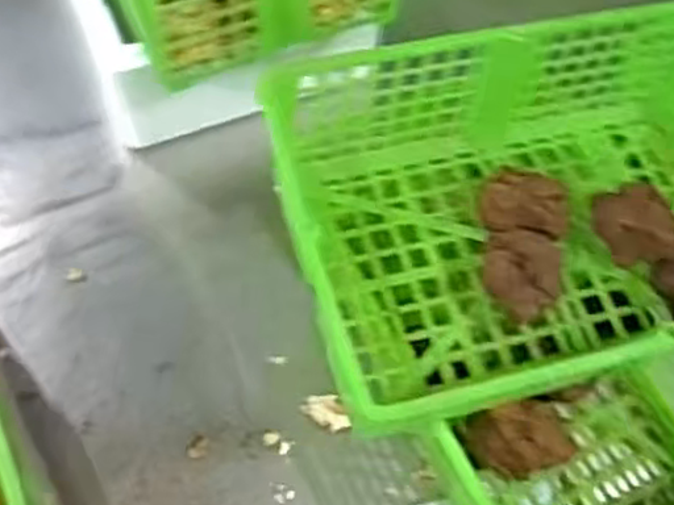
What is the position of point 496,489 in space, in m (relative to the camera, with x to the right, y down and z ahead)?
(0.107, 0.156, 0.629)

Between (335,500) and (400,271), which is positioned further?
(335,500)

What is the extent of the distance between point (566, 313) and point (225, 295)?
0.838ft

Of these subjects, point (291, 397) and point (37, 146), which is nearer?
point (291, 397)

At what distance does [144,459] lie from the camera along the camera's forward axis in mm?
645

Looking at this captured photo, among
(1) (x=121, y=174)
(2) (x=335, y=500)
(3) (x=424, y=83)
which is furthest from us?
(1) (x=121, y=174)

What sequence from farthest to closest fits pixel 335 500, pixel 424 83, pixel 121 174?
1. pixel 121 174
2. pixel 335 500
3. pixel 424 83

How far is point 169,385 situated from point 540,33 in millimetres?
357

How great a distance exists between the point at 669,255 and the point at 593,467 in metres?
0.173

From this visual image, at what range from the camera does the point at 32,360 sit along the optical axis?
66.6 centimetres

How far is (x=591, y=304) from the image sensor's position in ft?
1.935

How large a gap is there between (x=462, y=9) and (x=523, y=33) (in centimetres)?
35.1

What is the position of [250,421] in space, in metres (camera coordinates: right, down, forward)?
(-0.061, 0.117, 0.660)

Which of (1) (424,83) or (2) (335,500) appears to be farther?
(2) (335,500)

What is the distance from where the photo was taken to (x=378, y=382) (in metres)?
0.549

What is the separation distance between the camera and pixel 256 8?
0.586 metres

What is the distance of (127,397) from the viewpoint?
66.4 cm

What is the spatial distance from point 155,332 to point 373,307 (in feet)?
0.620

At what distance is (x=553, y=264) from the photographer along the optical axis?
21.29 inches

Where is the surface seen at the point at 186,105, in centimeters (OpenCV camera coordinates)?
(-11.9, -11.7, 71.1)

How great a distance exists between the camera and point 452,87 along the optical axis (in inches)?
22.55

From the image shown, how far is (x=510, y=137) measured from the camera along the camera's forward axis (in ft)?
2.059

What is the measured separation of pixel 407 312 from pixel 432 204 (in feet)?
0.286
